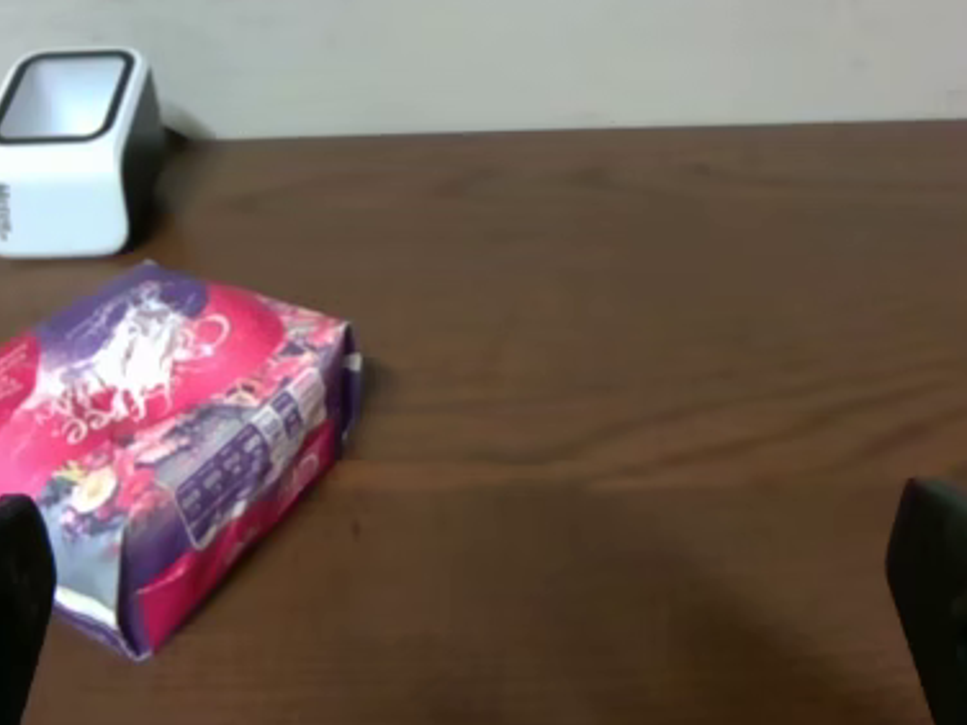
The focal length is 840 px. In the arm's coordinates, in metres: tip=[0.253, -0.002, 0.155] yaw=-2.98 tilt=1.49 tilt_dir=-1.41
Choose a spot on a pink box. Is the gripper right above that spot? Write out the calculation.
Pink box: at (158, 415)
Spot straight below the gripper: below the picture
Gap right in the picture ≈ -0.105 m
Gap up in the picture ≈ 0.153 m
Picture right, in the arm's axes = (cos(yaw), sin(yaw)) = (cos(-2.98), sin(-2.98)) = (-0.987, -0.161)
Picture up, in the arm's axes = (-sin(yaw), cos(yaw)) = (0.161, -0.987)
Move = gap right · picture right + gap up · picture up = -0.105 · (-0.987, -0.161) + 0.153 · (0.161, -0.987) = (0.128, -0.134) m
Goal = tip + move = (0.253, -0.002) + (0.128, -0.134) = (0.381, -0.136) m
Length of the move = √(0.128² + (-0.134)²) = 0.185 m
Lined up (within 0.02 m)? 0.185 ≥ 0.02, so no
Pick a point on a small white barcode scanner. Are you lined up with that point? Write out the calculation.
Small white barcode scanner: at (65, 150)
Spot straight below the gripper: below the picture
Gap right in the picture ≈ -0.213 m
Gap up in the picture ≈ 0.350 m
Picture right, in the arm's axes = (cos(yaw), sin(yaw)) = (cos(-2.98), sin(-2.98)) = (-0.987, -0.161)
Picture up, in the arm's axes = (-sin(yaw), cos(yaw)) = (0.161, -0.987)
Move = gap right · picture right + gap up · picture up = -0.213 · (-0.987, -0.161) + 0.350 · (0.161, -0.987) = (0.267, -0.311) m
Goal = tip + move = (0.253, -0.002) + (0.267, -0.311) = (0.520, -0.313) m
Length of the move = √(0.267² + (-0.311)²) = 0.410 m
Lined up (within 0.02 m)? 0.410 ≥ 0.02, so no
